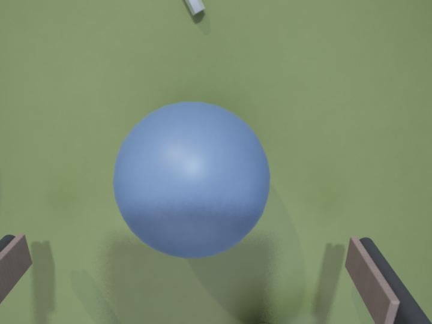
The camera depth at the spot at (369, 48) is 0.097 metres.
From the viewpoint of this photo, the ball at pixel (191, 180) is 0.069 metres away.
distance from the spot at (369, 48) to the spot at (30, 240) is roughly 0.136 metres
